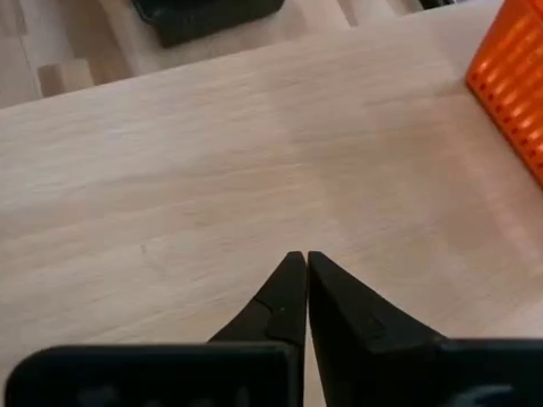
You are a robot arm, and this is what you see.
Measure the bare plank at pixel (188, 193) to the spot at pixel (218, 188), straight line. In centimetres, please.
1.4 cm
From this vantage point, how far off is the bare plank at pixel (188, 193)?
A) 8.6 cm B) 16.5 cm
B
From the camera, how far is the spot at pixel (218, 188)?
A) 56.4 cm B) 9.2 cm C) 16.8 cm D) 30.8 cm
C
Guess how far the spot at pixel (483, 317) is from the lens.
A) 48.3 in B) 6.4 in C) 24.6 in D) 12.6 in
B
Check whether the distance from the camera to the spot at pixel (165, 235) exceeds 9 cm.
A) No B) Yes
B
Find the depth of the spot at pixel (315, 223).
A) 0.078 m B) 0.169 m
B
